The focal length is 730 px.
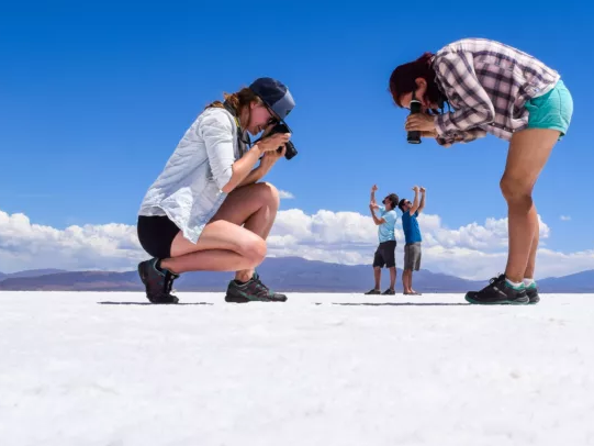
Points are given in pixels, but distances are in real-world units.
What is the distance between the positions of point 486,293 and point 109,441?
380 cm

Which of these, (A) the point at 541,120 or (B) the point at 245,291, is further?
(B) the point at 245,291

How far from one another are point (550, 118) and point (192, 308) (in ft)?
8.55

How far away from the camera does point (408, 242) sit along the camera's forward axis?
37.7ft

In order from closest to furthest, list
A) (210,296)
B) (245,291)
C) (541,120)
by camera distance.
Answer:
(541,120) → (245,291) → (210,296)

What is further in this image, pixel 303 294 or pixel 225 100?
pixel 303 294

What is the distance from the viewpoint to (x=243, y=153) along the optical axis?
5428 mm

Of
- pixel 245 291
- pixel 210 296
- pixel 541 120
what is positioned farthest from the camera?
pixel 210 296

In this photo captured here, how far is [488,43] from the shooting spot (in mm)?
4772

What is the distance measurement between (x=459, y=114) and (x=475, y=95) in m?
0.21

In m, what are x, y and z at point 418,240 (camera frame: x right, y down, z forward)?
(1.92, 0.27, 11.41)

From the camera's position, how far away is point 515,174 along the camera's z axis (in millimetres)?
4659

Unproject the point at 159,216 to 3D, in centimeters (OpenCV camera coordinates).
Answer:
(-92, -4, 514)

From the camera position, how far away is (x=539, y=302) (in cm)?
527

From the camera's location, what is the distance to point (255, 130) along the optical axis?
17.6 feet

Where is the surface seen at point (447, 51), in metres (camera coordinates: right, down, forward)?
(0.99, -1.14, 4.72)

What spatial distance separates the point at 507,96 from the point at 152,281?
2779mm

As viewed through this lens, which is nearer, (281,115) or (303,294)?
(281,115)

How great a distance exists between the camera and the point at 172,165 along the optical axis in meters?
5.15

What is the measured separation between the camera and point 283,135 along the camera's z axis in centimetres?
524

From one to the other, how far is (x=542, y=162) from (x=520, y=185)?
0.78 ft

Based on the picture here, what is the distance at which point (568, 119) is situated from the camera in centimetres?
474

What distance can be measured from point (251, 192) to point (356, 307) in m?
1.32
